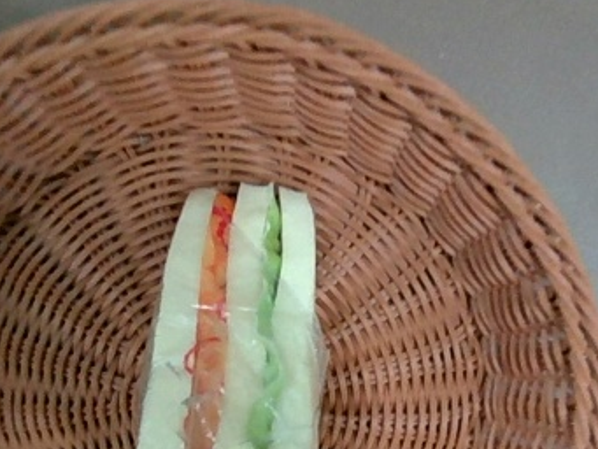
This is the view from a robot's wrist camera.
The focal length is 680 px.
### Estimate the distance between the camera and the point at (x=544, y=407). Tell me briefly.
Depth: 242 mm.

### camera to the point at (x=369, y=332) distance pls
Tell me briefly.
272 mm or so.

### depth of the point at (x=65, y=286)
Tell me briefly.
About 282 mm from the camera.

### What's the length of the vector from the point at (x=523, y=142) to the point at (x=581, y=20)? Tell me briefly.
Looks like 57 mm.

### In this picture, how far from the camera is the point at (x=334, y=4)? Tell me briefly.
Approximately 291 mm.

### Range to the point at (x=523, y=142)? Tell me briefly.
Close to 287 mm.

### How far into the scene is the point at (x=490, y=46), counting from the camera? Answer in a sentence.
The camera is 288 mm from the point at (x=490, y=46).

